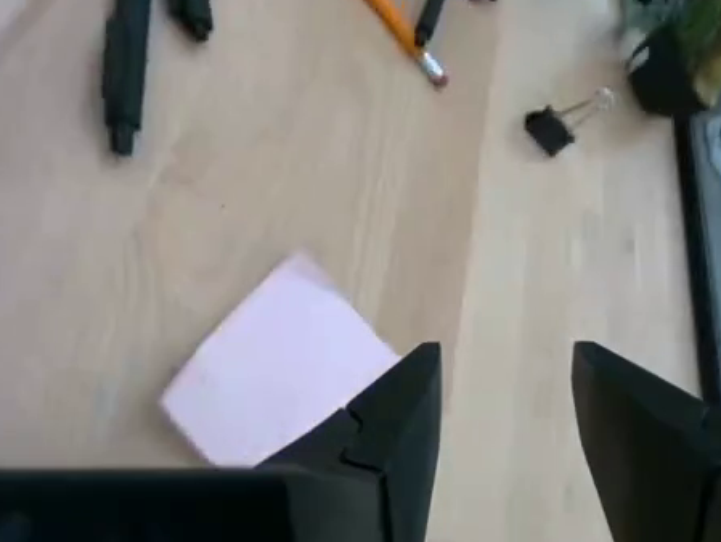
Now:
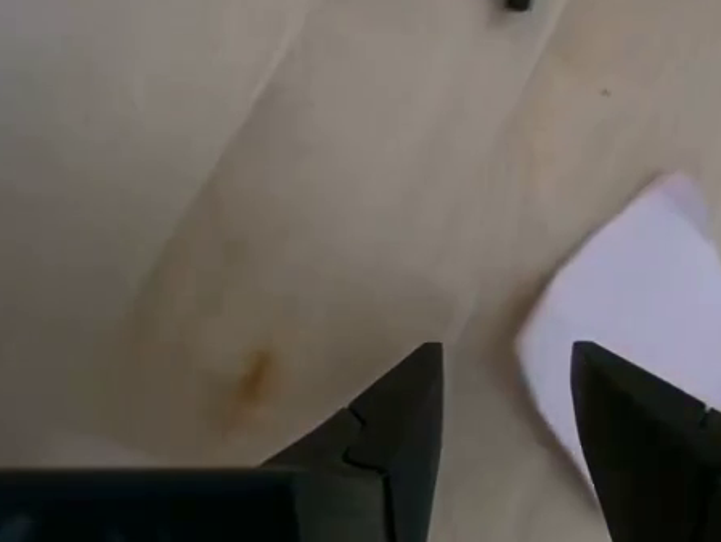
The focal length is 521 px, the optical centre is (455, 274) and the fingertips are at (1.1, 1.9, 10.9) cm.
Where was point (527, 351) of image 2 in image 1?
[174, 404]
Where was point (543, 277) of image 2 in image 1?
[189, 350]
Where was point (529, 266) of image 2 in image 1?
[173, 343]
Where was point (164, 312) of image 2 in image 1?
out of view
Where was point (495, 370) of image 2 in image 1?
[151, 429]
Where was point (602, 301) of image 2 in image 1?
[249, 356]
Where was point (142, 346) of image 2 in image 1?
out of view
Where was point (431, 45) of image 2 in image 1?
[50, 187]
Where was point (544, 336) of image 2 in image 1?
[196, 392]
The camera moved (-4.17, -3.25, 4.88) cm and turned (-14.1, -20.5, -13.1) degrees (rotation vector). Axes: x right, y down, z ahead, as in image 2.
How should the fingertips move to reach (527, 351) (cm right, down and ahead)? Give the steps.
Match in image 1: (174, 404)
Lens distortion: small
Without the rotation = (174, 404) rotated by (14.1, 20.5, 13.1) degrees = (380, 228)
Shift in x = 380 - 527 = -147 px
Pixels from centre = 380 - 455 = -75 px
Depth = (focal length * move right - pixels from centre * move ahead) / shift = (521 * (-4.17) - (-75) * 4.88) / (-147) = (-2172.57 - (-366)) / (-147) = -1806.57 / (-147) = 12.3 cm
Right of the camera = (x - centre x) * depth / focal length = (527 - 455) * 12.3 / 521 = 1.7 cm
Down from the camera = (y - centre y) * depth / focal length = (351 - 274) * 12.3 / 521 = 1.8 cm
From the fingertips = (right, down, depth) - fingertips = (1.7, 1.8, 12.3) - (1.1, 1.9, 10.9) = (0.6, -0.1, 1.4) cm
If I closed now, would that point be between the fingertips? maybe
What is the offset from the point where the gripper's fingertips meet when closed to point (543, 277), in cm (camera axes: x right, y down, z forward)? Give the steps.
Match in image 1: (189, 350)
Lens distortion: small
Without the rotation = (189, 350) rotated by (14.1, 20.5, 13.1) degrees = (399, 184)
Shift in x = 399 - 543 = -144 px
Pixels from centre = 399 - 455 = -56 px
Depth = (focal length * move right - pixels from centre * move ahead) / shift = (521 * (-4.17) - (-56) * 4.88) / (-144) = (-2172.57 - (-273.28)) / (-144) = -1899.29 / (-144) = 13.2 cm
Right of the camera = (x - centre x) * depth / focal length = (543 - 455) * 13.2 / 521 = 2.2 cm
Down from the camera = (y - centre y) * depth / focal length = (277 - 274) * 13.2 / 521 = 0.1 cm
From the fingertips = (right, down, depth) - fingertips = (2.2, 0.1, 13.2) - (1.1, 1.9, 10.9) = (1.1, -1.8, 2.3) cm
If I closed now, would that point be between the fingertips? no
